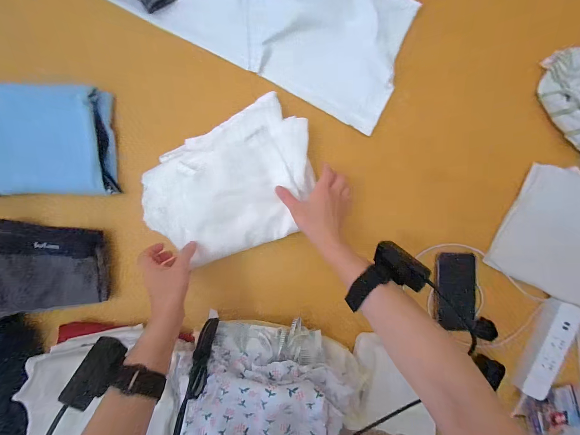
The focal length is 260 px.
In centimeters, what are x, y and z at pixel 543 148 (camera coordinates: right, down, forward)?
(47.0, -12.8, 48.4)

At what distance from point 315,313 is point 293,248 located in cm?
13.5

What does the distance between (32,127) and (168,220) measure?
1.326ft

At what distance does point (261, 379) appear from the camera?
40.4 centimetres

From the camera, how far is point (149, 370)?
0.300 m

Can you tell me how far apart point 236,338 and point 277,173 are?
0.285 metres

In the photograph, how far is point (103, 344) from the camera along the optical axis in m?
0.312

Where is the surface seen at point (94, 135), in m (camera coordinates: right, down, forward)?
(-0.340, -0.143, 0.454)

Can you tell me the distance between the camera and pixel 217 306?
49.9 cm

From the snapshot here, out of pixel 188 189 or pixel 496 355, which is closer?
pixel 188 189

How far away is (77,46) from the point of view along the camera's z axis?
77.3 cm

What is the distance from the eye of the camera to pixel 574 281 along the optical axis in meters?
0.501

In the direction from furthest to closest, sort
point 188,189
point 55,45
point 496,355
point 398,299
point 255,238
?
point 55,45
point 496,355
point 255,238
point 188,189
point 398,299

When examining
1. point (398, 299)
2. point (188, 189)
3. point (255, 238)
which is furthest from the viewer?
point (255, 238)

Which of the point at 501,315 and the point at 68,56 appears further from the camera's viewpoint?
the point at 68,56

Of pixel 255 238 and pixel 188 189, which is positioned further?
pixel 255 238

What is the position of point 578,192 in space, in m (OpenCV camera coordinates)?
(0.534, -0.046, 0.483)

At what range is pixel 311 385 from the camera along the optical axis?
38.6cm

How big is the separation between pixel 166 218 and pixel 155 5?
38.1 centimetres

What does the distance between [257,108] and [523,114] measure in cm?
51.7

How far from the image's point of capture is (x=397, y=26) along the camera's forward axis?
46.3cm

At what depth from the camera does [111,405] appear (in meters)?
0.273

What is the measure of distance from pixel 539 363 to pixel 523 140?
0.414m
